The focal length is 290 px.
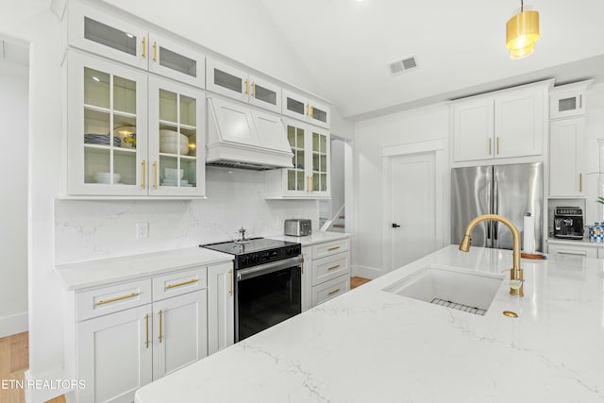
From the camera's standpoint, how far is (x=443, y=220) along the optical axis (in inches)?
161

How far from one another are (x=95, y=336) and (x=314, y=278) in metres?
1.98

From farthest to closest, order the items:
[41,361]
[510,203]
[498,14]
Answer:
1. [510,203]
2. [498,14]
3. [41,361]

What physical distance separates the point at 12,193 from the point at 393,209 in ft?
15.7

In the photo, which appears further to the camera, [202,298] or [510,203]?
[510,203]

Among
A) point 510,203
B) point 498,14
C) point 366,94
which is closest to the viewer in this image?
point 498,14

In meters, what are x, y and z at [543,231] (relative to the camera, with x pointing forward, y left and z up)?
(3.11, -2.60, -0.33)

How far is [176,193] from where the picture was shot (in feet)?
7.67

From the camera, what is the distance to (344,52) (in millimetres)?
3691

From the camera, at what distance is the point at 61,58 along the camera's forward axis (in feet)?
6.54

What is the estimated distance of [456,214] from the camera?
3.63 m

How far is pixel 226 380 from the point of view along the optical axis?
69cm

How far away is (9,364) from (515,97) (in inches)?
223

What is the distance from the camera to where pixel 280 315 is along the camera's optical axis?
2727 mm

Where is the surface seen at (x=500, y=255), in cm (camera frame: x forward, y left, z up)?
(217, -150, -41)

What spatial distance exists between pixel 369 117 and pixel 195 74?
3085mm

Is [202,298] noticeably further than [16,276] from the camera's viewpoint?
No

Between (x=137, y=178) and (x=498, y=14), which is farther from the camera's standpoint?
(x=498, y=14)

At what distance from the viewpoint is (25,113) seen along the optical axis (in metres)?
2.99

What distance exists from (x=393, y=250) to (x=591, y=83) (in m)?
3.12

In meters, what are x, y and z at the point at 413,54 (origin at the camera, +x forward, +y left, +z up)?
(3.44, -1.34, 1.76)

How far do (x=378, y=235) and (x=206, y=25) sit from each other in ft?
12.3

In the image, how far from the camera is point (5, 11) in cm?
191
